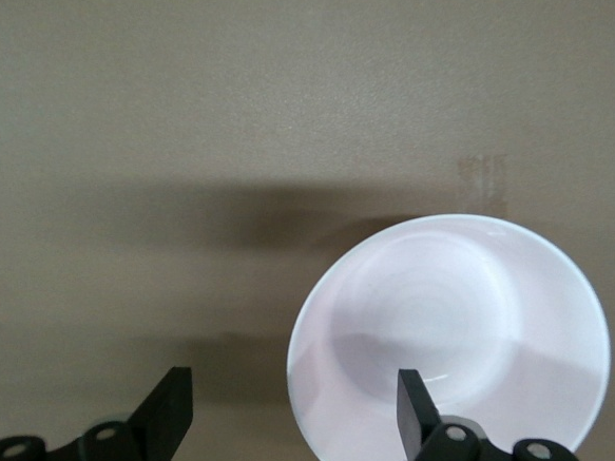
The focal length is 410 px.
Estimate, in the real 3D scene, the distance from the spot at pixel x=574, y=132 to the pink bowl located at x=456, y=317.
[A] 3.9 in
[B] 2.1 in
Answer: [A]
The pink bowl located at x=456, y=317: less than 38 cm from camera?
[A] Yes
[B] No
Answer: [A]
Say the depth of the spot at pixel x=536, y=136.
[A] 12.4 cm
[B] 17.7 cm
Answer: [B]
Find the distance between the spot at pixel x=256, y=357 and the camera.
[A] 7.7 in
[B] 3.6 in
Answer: [A]
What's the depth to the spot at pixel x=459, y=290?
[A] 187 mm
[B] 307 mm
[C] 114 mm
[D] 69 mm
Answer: [A]
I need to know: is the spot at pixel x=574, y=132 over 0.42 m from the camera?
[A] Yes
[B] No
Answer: [B]
